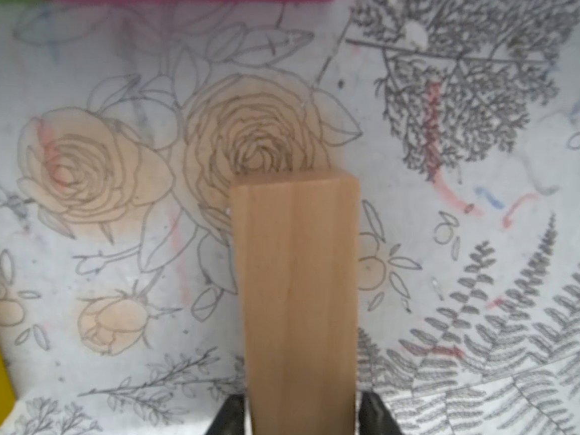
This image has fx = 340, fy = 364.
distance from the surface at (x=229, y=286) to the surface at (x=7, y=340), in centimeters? About 6.0 cm, straight-line.
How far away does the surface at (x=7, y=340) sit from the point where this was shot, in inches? Roughly 3.6 in from the viewpoint.
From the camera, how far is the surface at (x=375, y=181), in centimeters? The camera is 9.1 cm from the surface at (x=375, y=181).
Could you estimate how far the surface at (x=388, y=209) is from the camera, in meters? Depth: 0.094 m.
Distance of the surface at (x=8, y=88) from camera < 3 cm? No.
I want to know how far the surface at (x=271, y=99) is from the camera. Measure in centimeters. I'd say 8.3 cm.
